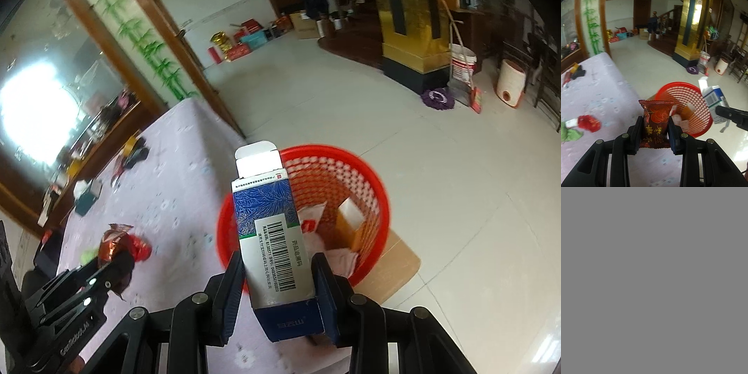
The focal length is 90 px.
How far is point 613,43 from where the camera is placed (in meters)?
2.933

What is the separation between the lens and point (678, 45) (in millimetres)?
1725

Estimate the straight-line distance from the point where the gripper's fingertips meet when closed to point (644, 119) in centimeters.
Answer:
3.0

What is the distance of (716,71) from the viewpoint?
1.916m

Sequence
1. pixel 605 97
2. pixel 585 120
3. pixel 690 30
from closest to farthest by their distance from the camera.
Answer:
1. pixel 585 120
2. pixel 605 97
3. pixel 690 30

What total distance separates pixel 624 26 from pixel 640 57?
280.1 cm

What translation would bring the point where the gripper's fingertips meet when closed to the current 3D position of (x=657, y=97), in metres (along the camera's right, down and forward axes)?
(0.010, -0.026, 0.148)

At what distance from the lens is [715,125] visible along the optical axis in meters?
1.000

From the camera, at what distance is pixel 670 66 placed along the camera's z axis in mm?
1825

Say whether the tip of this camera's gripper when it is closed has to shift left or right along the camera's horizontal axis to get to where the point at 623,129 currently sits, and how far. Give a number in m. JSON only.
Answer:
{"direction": "left", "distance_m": 0.090}

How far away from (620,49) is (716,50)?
339.6cm

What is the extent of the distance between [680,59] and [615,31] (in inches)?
134.63

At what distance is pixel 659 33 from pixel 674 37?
1.902ft

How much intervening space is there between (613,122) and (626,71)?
1.558 meters

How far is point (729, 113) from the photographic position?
0.105 m

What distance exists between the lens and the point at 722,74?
6.240 ft

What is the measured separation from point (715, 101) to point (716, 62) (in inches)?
124.49

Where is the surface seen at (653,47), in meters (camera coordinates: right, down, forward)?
(-0.026, -1.432, 2.477)

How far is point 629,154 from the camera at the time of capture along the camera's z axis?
0.211 feet

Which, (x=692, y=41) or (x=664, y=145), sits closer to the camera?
(x=664, y=145)

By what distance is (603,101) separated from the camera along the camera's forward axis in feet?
0.951

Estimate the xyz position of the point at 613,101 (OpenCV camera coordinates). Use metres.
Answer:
(-0.146, 0.027, 0.292)

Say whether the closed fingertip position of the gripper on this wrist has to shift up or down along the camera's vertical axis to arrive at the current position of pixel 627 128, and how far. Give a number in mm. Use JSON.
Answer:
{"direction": "down", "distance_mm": 62}

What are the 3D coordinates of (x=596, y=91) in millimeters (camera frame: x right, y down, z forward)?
(-246, -12, 320)

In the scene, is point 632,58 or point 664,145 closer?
point 664,145

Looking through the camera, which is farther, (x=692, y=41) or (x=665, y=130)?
(x=692, y=41)

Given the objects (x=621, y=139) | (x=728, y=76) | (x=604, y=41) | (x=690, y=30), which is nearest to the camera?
(x=621, y=139)
